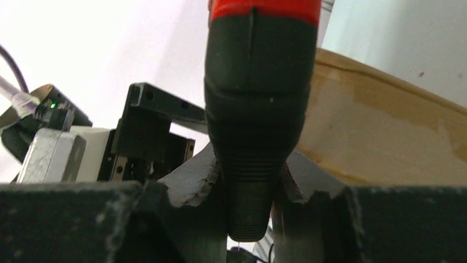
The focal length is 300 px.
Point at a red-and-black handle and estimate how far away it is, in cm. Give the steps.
Location: (266, 0)
Opposite edges: (204, 79), (309, 88)
Span in pixels = √((309 - 204)² + (88 - 79)²) = 105 px
True span ≈ 2.2 cm
Distance = focal length × true span / span in pixels = 300 × 2.2 / 105 = 6.3 cm
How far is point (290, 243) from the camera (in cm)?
7.4
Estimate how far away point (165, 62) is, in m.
0.886
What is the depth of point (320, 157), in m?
0.211
